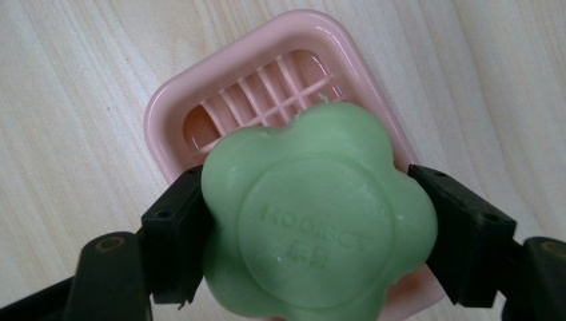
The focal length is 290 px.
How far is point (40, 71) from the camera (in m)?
0.14
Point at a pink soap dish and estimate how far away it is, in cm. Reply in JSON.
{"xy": [294, 66], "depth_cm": 12.4}
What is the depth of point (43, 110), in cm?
13.9
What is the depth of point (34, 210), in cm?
14.4
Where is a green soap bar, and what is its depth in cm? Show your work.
Position in the image: (325, 217)
Opposite edges: (211, 211), (433, 211)
Apparent size = 433 − 211 = 222 px
Physical size ≈ 5.5 cm
Distance = focal length × physical size ÷ apparent size = 290 × 5.5 ÷ 222 = 7.2 cm
